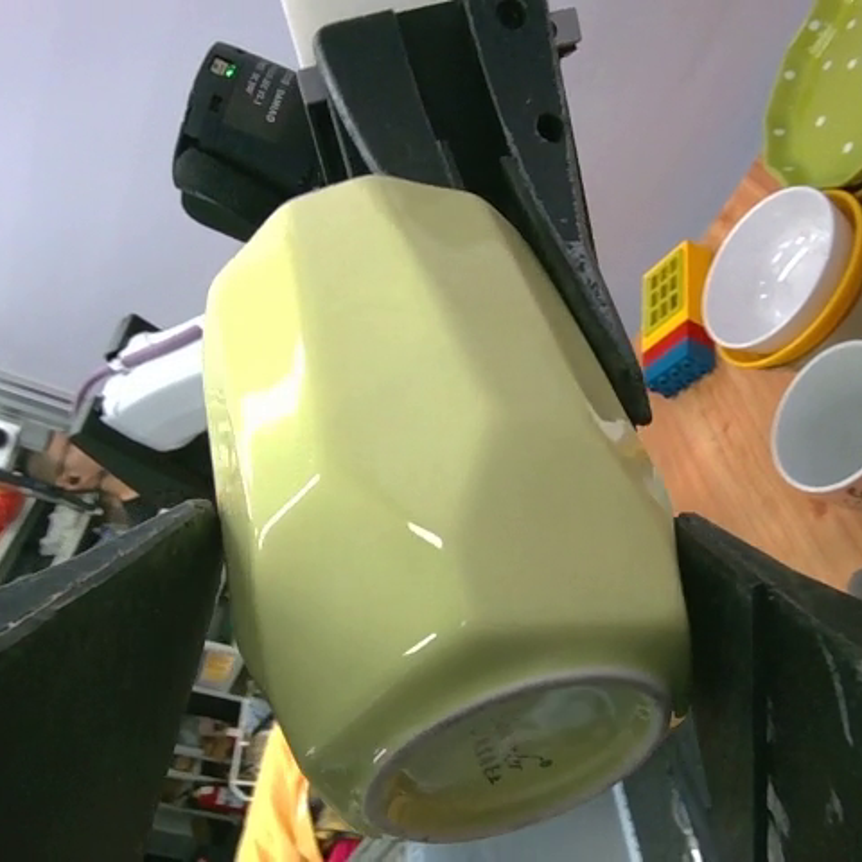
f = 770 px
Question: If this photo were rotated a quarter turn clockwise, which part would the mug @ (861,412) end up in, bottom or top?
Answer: Bottom

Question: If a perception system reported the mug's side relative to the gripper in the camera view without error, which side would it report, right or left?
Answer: Right

